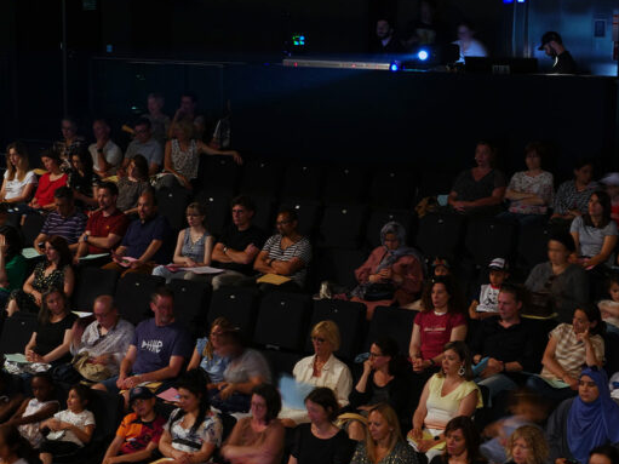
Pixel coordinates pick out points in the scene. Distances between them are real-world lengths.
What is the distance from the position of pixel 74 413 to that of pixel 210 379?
0.92 metres

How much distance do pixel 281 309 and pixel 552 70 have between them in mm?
5187

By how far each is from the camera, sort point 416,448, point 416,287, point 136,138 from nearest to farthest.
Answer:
1. point 416,448
2. point 416,287
3. point 136,138

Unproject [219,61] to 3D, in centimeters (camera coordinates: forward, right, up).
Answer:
(1407, -95, 180)

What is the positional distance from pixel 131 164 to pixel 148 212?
95 centimetres

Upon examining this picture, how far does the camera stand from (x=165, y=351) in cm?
885

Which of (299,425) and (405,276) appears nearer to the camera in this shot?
(299,425)

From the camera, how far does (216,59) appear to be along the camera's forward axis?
15.0m

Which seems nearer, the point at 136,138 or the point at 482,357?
the point at 482,357

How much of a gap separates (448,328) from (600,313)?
0.95m

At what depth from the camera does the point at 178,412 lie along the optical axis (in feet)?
25.7

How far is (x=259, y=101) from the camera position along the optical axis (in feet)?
41.2

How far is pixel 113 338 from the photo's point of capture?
29.8ft

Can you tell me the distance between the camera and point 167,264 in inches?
416

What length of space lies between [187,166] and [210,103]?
100 cm

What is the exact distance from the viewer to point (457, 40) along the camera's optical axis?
13.8 metres

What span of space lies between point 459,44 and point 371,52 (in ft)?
3.77

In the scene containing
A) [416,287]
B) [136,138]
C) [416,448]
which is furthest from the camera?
[136,138]

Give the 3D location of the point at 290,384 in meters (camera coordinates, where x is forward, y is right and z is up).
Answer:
(8.28, -0.12, -0.96)

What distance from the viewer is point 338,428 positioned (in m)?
7.44

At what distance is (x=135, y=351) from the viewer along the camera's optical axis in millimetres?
8933

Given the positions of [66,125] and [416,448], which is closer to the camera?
[416,448]

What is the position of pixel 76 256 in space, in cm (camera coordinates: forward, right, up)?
(1080, -189, -20)
